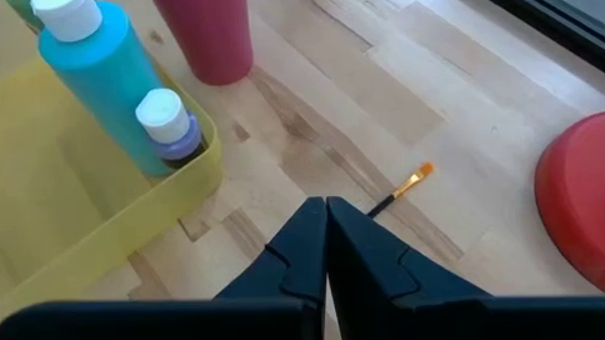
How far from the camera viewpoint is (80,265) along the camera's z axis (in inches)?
10.08

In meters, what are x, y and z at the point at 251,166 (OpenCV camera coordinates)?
(-0.041, -0.003, 0.327)

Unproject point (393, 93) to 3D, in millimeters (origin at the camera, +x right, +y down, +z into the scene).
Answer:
(78, -67, 351)

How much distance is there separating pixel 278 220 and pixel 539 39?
0.29 meters

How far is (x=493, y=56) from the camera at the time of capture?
36.4cm

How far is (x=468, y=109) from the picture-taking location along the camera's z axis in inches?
13.44

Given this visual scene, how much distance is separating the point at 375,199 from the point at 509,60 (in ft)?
0.60

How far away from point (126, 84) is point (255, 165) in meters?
0.13

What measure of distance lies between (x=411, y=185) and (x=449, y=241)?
1.90 inches

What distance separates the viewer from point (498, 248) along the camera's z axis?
0.29 m

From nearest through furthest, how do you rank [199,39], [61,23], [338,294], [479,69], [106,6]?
1. [338,294]
2. [61,23]
3. [106,6]
4. [199,39]
5. [479,69]

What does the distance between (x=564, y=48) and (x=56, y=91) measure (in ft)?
1.53

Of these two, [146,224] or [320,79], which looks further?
[320,79]

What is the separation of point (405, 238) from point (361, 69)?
6.14 inches

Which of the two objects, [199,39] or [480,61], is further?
[480,61]

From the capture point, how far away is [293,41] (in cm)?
38.2

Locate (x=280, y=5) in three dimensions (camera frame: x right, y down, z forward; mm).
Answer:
(-22, -166, 403)

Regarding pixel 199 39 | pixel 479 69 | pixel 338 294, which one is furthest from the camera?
pixel 479 69

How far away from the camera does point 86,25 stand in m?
0.20

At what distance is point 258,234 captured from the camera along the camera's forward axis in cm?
30.2

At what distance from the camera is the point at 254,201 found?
31.3 centimetres

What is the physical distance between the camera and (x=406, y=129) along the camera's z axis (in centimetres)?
33.5

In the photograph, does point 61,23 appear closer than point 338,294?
No
